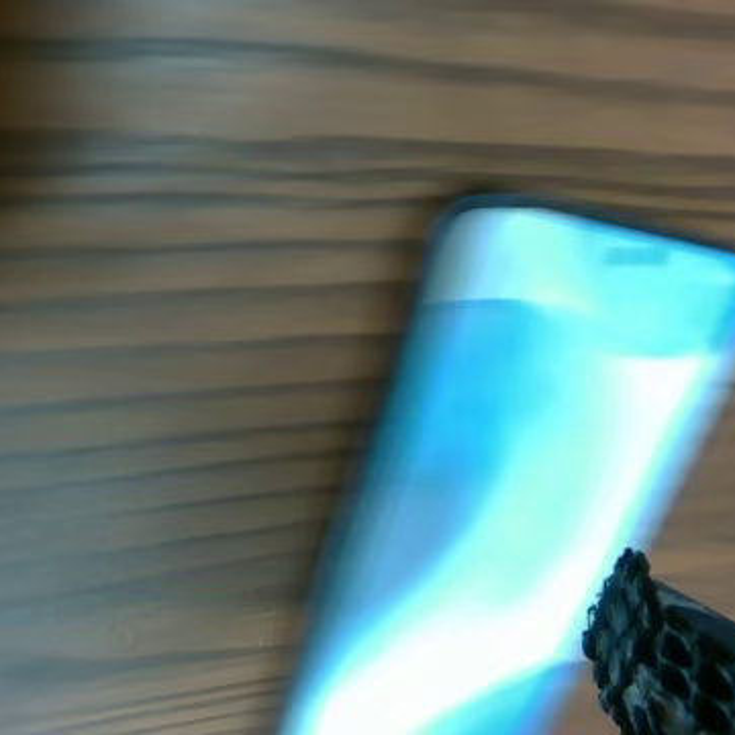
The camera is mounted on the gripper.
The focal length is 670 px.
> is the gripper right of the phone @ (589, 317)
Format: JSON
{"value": false}
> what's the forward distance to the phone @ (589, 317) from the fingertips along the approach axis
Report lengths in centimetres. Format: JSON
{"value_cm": 3.8}
